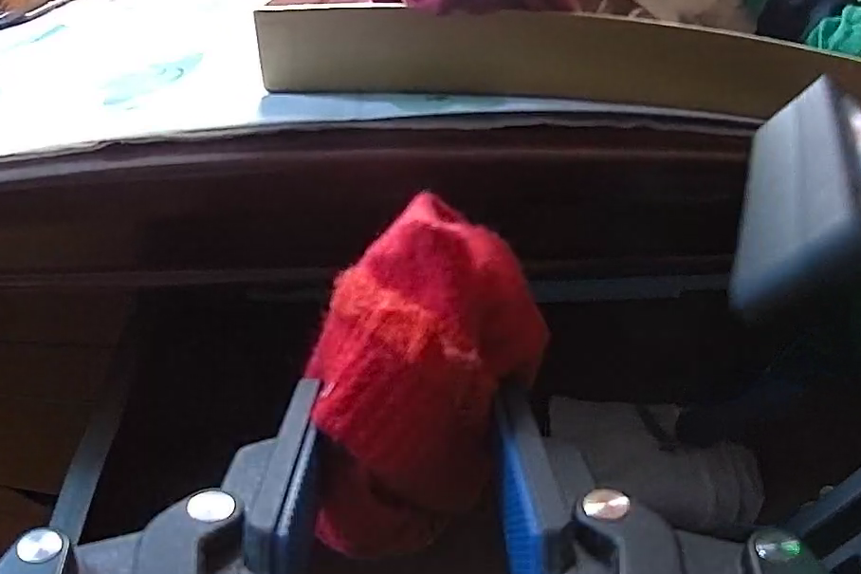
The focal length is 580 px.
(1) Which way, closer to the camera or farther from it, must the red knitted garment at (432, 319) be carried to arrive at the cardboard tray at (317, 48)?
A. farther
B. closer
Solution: A
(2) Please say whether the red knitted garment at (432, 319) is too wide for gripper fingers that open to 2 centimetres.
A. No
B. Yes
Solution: B
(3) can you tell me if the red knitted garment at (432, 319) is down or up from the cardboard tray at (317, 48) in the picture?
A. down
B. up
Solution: A
